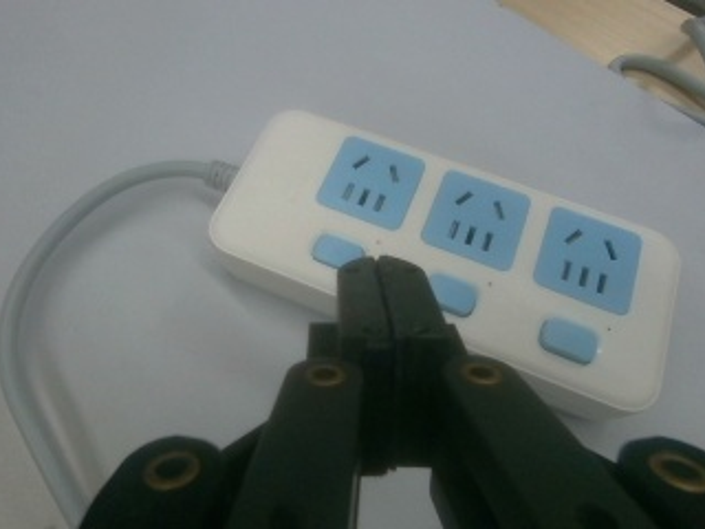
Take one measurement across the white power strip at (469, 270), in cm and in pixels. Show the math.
Physical size ≈ 16.5 cm
Edges: (231, 185), (667, 341)
Size in pixels = √((667 - 231)² + (341 - 185)²) = 463 px
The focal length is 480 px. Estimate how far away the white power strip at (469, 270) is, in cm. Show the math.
Depth = focal length × physical size / size in pixels = 480 × 16.5 / 463 = 17.1 cm
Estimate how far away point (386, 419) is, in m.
0.081
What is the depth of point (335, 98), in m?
0.241
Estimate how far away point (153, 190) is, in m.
0.219
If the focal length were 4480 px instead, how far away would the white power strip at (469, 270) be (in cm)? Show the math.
Depth = focal length × physical size / size in pixels = 4480 × 16.5 / 463 = 159.7 cm
